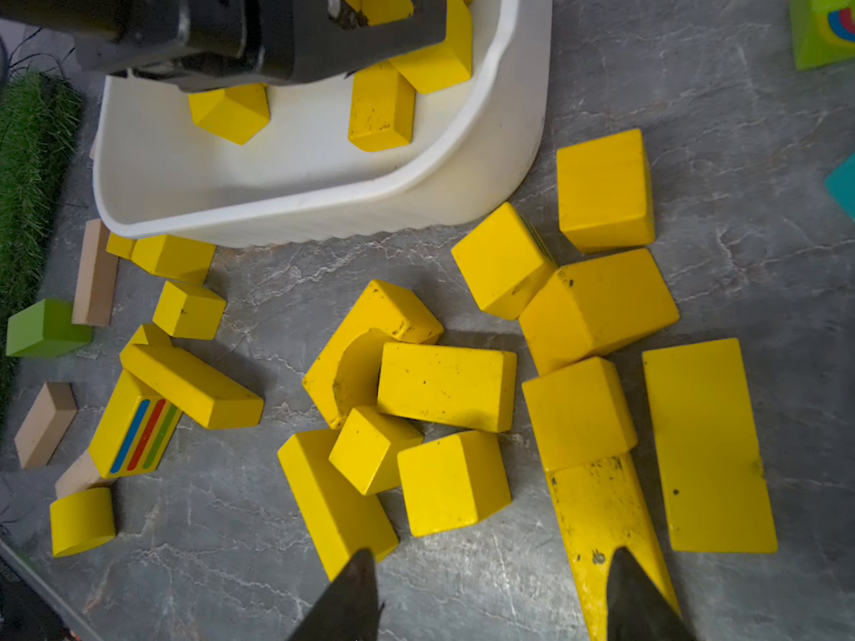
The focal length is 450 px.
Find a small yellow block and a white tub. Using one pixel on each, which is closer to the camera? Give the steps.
Small yellow block: pixel (455, 485), depth ~ 16.2 cm
White tub: pixel (260, 181), depth ~ 27.5 cm
Compare the depths: 16.2 < 27.5
Closer to the camera: small yellow block
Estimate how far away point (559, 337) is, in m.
0.163
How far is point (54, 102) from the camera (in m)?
0.385
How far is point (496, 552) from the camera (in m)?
0.184
